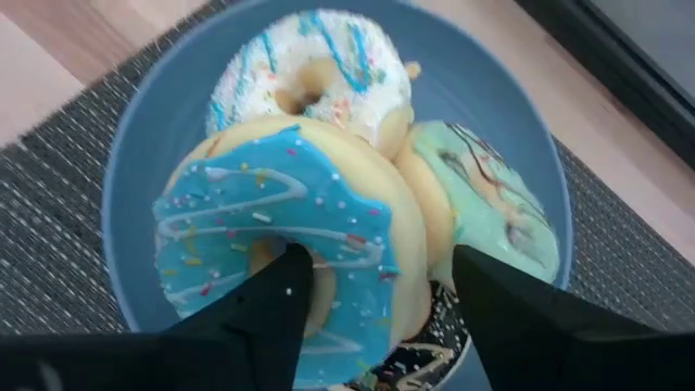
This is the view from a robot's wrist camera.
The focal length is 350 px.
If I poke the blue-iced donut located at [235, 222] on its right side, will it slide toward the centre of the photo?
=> no
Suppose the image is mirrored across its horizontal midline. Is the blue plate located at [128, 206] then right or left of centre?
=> left
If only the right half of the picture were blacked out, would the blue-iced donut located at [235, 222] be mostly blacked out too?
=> no
